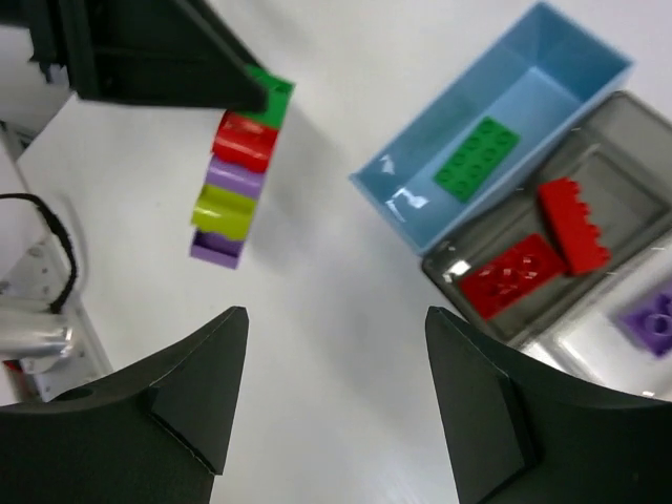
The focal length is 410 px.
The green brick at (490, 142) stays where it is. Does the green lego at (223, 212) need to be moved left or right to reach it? right
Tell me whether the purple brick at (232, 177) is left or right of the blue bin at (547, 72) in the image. left
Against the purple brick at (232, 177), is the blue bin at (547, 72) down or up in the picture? up
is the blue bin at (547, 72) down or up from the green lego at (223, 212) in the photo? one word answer up
